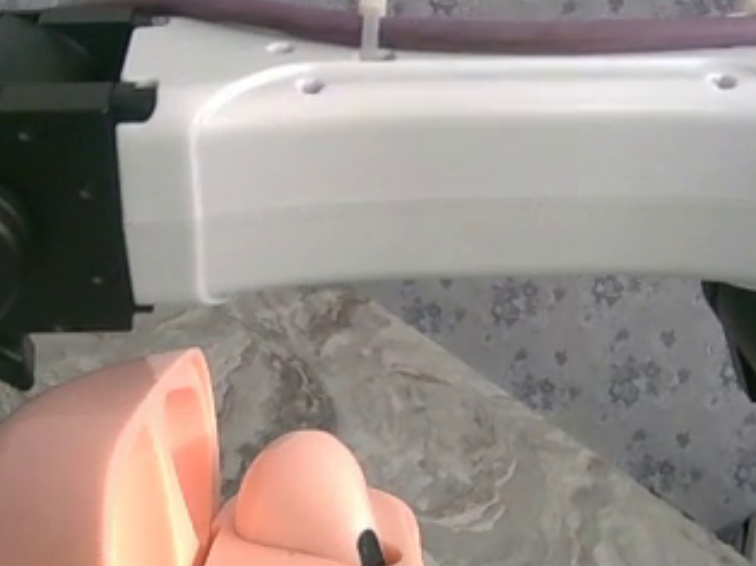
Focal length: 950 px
the pale pink earbud at (304,497) grip opening	1.2 cm.
distance from the pale pink earbud at (304,497) to the lid at (95,482)	2.6 cm.
estimated depth of the pale pink earbud at (304,497)	8.7 cm.
